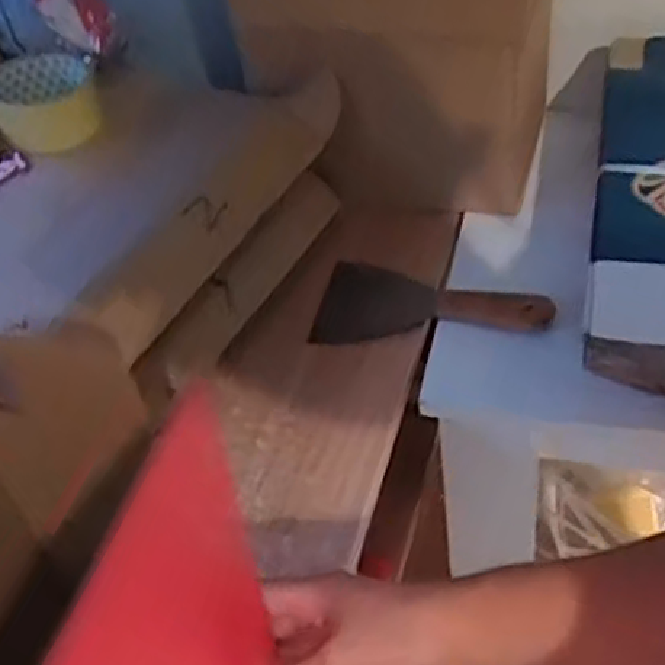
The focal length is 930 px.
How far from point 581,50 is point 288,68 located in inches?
13.20

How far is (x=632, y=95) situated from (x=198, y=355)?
1.408ft

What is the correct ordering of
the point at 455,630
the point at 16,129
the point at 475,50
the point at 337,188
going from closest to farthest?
the point at 455,630 < the point at 475,50 < the point at 16,129 < the point at 337,188

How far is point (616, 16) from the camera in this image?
0.888 meters

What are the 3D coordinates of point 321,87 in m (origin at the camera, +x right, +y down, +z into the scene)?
(-0.009, -0.206, 0.785)

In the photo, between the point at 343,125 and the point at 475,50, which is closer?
the point at 475,50

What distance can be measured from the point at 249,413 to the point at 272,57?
0.295m

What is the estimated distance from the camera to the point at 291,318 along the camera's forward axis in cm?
78.6

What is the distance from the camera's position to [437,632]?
0.448 m

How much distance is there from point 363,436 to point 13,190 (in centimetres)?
33.2

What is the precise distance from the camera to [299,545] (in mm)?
650

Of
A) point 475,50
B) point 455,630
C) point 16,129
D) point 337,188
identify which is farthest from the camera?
point 337,188

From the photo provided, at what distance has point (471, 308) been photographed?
75.8 cm

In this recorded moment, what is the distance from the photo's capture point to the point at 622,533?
114.8 cm

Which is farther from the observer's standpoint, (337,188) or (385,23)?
(337,188)

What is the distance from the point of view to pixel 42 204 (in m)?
0.740

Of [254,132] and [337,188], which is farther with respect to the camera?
[337,188]

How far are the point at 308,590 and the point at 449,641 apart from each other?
0.081 metres

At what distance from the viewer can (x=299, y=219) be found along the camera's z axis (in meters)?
0.825

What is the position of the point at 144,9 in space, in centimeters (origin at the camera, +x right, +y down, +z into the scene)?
(-18.5, -32.0, 93.9)

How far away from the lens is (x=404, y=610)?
450mm

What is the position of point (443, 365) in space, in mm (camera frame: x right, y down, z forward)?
(87, 25, 721)

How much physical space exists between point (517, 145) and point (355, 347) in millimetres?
223
